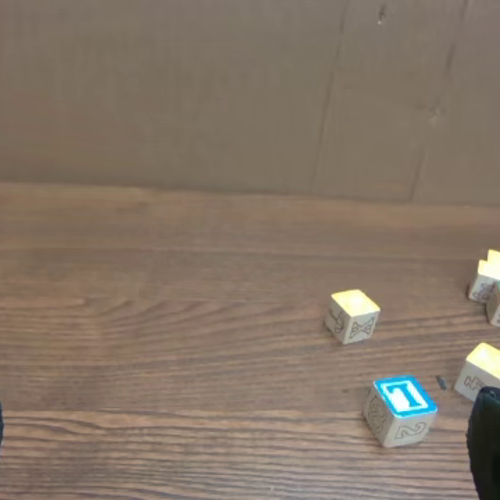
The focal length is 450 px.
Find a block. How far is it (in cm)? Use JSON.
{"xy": [399, 409], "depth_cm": 27.8}
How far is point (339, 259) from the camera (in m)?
0.493
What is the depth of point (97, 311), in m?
0.383
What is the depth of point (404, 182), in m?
0.644
